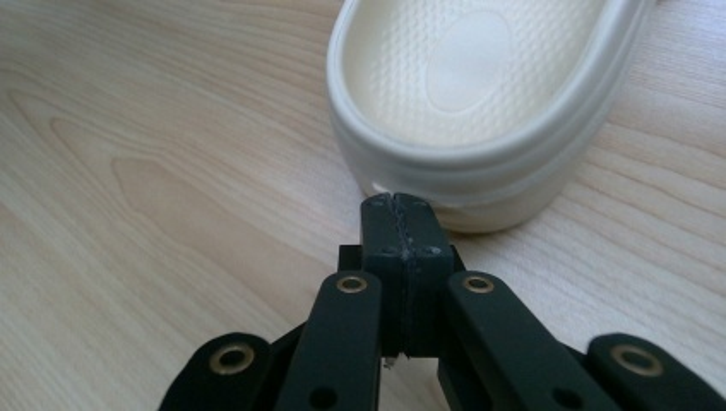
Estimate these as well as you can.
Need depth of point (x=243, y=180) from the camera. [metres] That's 0.159 metres.
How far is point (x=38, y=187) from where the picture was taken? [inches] I'd estimate 7.3 inches.
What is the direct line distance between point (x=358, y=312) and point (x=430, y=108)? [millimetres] Roughly 72 millimetres in a straight line.
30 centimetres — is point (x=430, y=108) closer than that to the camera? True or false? true
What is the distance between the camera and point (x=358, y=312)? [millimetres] About 63 millimetres from the camera.
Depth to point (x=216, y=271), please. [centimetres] About 14.5 centimetres from the camera.
